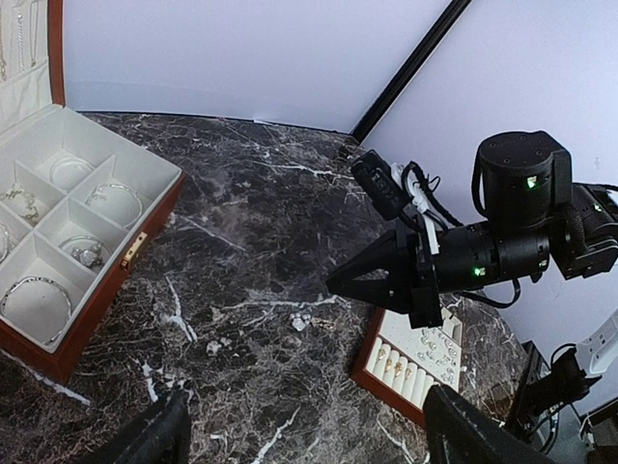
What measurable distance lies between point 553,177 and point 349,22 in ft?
1.78

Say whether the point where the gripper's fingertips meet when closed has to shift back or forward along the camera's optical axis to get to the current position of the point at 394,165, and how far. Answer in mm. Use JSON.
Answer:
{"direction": "forward", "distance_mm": 153}

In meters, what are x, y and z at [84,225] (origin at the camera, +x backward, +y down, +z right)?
(-0.272, -0.007, -0.208)

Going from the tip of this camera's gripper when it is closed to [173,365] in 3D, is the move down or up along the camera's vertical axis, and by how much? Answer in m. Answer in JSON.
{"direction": "down", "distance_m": 0.058}

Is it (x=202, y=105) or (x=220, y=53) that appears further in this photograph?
(x=202, y=105)

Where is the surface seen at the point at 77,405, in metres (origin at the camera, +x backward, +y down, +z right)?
(-0.185, 0.128, -0.166)

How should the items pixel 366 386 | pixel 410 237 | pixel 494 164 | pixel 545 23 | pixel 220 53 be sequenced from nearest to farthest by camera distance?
1. pixel 494 164
2. pixel 410 237
3. pixel 366 386
4. pixel 220 53
5. pixel 545 23

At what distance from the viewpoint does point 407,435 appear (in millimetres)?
317

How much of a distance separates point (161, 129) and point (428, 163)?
0.64 meters

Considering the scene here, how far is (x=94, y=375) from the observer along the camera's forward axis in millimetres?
207

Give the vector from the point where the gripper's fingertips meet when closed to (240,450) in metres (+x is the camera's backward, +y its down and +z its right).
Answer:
(-0.137, 0.124, -0.052)

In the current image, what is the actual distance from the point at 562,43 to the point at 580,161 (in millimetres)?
279

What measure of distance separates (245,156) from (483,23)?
68.1 centimetres

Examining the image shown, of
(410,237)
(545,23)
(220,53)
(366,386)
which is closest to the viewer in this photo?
(410,237)

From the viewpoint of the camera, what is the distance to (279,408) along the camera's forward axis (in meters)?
0.27

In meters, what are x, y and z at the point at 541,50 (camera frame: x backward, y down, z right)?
(-0.544, -0.422, 0.556)

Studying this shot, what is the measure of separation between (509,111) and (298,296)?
65.6 centimetres

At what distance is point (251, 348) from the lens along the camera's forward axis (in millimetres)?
303

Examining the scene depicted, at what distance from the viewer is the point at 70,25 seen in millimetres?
298

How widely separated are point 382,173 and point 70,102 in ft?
1.49

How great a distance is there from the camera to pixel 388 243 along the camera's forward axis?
282mm

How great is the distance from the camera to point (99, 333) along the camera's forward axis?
0.23 meters

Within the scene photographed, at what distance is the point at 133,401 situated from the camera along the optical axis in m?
0.21

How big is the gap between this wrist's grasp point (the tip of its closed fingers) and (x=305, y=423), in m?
0.22

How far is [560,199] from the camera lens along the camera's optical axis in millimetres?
201

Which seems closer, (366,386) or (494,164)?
(494,164)

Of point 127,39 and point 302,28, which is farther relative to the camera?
point 302,28
